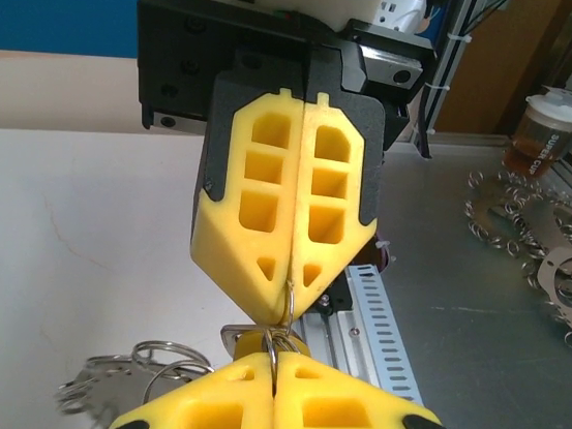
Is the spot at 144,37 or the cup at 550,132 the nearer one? It looks like the spot at 144,37 is nearer.
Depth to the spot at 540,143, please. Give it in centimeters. It's about 71.1cm away.
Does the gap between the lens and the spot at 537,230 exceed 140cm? No.
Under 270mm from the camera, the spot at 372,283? No.
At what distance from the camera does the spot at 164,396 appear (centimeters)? Close to 7.1cm.
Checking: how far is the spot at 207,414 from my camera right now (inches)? Looks like 2.8in.
